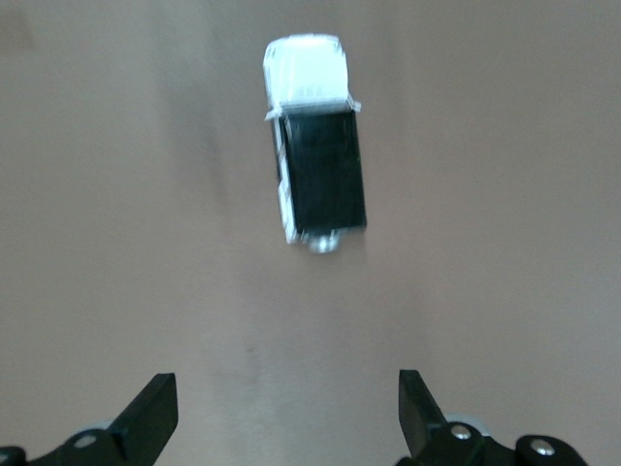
Which is farther away in this picture, the spot at column 281, row 382 or the spot at column 55, row 187? -> the spot at column 281, row 382
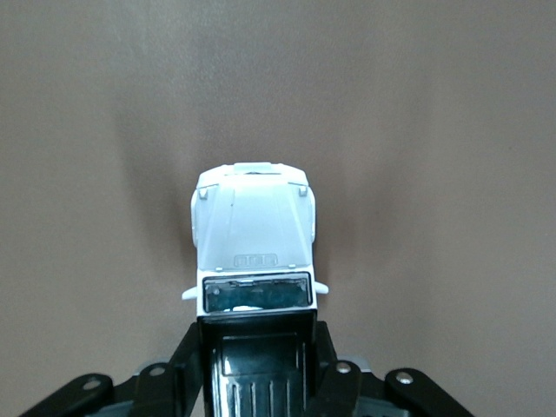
Which is farther away in this picture, the spot at column 498, row 161 or the spot at column 248, row 347? -> the spot at column 498, row 161
